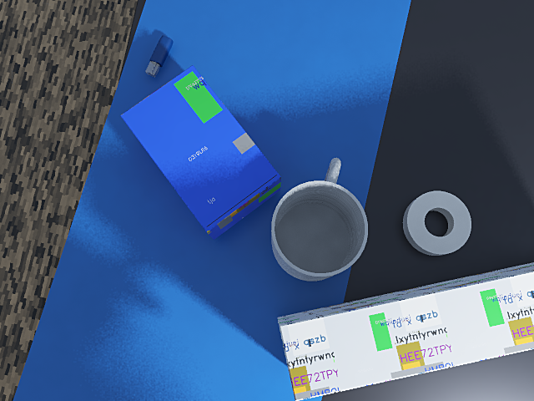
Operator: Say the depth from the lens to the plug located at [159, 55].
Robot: I'd estimate 23.8 inches.
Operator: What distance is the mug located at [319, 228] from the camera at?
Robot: The mug located at [319, 228] sits about 22.5 inches away.
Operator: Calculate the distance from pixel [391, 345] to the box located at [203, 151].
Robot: About 10.7 inches, straight-line.
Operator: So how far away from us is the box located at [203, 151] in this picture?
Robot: Somewhere near 20.8 inches.
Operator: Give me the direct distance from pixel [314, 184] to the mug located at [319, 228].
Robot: It comes to 4.1 inches.
